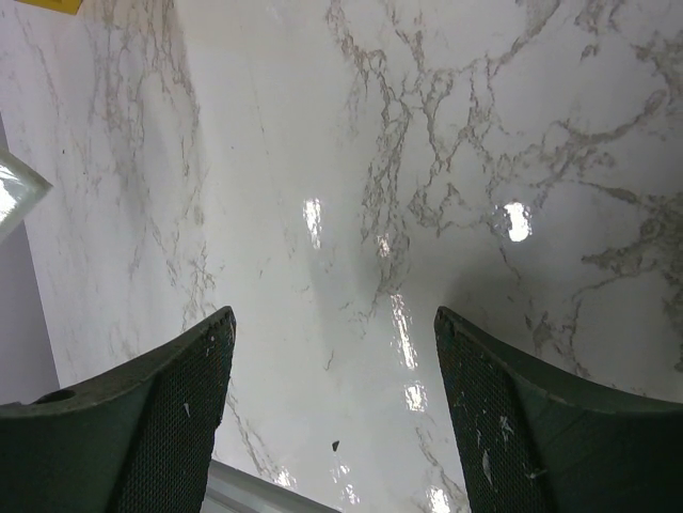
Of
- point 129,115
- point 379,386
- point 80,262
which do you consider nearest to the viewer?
point 379,386

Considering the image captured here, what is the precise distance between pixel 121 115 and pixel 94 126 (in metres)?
0.06

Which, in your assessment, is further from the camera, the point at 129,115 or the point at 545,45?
the point at 129,115

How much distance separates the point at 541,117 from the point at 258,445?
0.23m

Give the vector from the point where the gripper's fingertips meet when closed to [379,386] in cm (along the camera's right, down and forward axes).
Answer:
(1.9, 3.4, 2.8)

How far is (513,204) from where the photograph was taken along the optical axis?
5.04 inches

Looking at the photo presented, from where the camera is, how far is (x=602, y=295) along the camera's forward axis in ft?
0.38

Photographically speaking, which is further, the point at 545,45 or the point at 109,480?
the point at 545,45

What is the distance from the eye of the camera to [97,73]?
1.105 feet

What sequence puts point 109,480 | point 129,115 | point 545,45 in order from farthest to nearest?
point 129,115, point 545,45, point 109,480

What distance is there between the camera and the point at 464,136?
135 mm

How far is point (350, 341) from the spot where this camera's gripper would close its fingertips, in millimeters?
40

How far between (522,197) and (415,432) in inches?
3.99

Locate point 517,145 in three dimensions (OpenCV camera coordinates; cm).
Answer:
(5.3, -3.4, 12.5)

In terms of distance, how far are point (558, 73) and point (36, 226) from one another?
25.55 inches

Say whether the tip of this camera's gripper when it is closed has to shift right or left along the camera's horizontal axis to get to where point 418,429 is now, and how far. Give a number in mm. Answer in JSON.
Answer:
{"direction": "right", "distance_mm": 34}

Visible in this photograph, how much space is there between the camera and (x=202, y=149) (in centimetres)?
24.5

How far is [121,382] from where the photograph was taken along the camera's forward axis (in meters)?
0.08

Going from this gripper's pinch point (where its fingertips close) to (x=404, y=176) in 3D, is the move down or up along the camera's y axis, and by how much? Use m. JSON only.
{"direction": "up", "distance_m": 0.050}

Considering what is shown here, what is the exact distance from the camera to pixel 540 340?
128 millimetres

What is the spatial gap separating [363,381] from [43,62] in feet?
1.58

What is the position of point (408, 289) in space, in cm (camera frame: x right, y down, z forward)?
(2.6, 1.2, 16.0)

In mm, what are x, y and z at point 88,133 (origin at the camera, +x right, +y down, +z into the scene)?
(-227, -112, 373)

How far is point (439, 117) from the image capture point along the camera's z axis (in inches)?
5.53

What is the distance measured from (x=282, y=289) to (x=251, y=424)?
0.10 meters

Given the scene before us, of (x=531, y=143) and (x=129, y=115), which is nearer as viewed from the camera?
(x=531, y=143)

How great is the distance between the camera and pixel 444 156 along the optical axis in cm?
14.1
